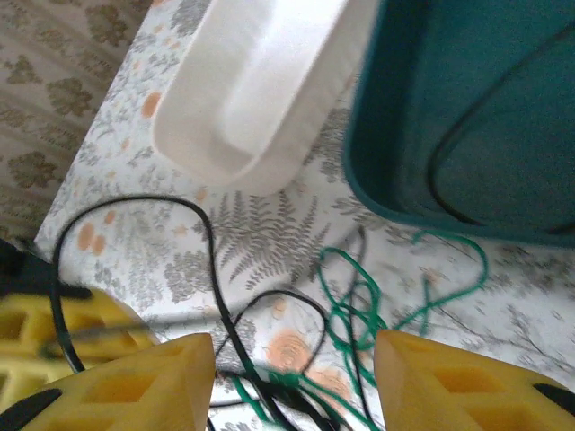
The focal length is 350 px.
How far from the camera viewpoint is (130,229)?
425 mm

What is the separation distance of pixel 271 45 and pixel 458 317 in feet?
1.04

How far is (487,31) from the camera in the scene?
0.25 metres

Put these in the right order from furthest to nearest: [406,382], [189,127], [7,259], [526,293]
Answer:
[189,127]
[526,293]
[7,259]
[406,382]

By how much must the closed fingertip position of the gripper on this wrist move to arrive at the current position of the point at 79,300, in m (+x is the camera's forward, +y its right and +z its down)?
(0.036, -0.080, -0.004)

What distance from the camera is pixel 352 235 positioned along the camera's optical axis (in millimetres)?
268

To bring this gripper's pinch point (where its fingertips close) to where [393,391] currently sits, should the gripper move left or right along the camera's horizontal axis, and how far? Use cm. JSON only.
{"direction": "right", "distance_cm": 2.2}

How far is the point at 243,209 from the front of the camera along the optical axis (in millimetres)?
334

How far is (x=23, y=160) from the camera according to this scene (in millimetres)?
581

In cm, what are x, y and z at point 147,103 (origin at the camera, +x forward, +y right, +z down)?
(48.6, -19.8, -15.5)

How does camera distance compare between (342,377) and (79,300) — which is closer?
(79,300)

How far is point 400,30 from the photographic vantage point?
0.808 feet

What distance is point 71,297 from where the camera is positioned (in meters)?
0.13

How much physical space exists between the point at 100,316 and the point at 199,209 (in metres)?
0.24

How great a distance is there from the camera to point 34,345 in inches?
4.67

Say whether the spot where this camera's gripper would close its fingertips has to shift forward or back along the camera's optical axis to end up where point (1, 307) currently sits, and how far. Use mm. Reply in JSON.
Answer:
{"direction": "forward", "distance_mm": 26}

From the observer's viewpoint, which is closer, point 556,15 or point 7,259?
point 7,259

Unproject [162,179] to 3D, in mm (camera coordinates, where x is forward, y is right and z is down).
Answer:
(419, -153, -43)

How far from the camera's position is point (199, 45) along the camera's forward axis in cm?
34.6

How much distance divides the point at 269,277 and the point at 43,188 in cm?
53.8

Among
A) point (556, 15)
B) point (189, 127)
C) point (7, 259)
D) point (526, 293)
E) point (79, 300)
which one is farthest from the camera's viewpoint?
point (189, 127)

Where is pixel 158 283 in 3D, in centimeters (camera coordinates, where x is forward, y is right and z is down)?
(37.1, -14.0, 7.2)

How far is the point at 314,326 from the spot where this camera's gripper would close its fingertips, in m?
0.18

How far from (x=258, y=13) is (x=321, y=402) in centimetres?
37.1

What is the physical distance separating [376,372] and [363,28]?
275 mm

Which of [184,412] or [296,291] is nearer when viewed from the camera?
[184,412]

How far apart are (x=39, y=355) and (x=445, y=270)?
215 mm
